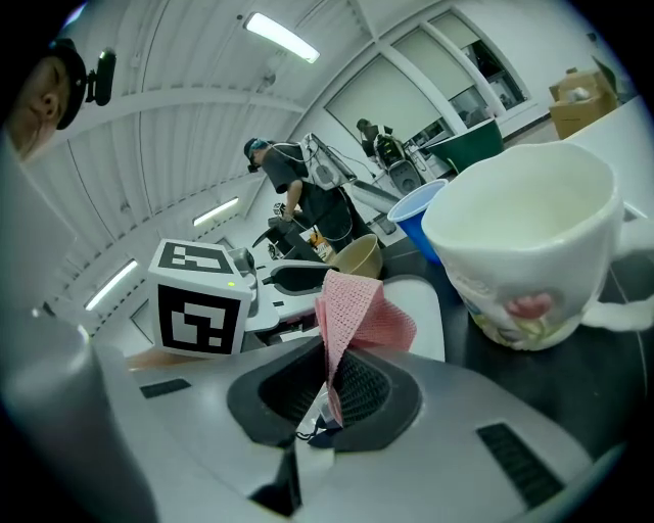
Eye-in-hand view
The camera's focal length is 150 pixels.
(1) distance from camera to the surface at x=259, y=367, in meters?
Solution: 0.066 m from the camera.
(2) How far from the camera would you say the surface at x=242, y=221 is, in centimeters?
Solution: The surface at x=242, y=221 sits about 444.4 cm away.
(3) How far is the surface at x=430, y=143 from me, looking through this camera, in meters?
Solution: 2.199 m from the camera.
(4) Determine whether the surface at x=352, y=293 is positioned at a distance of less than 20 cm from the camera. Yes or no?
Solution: yes
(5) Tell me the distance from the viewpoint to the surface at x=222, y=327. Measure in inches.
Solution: I'd say 3.3 in.
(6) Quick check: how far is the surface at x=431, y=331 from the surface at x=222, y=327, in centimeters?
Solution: Somewhere around 17.4 cm.
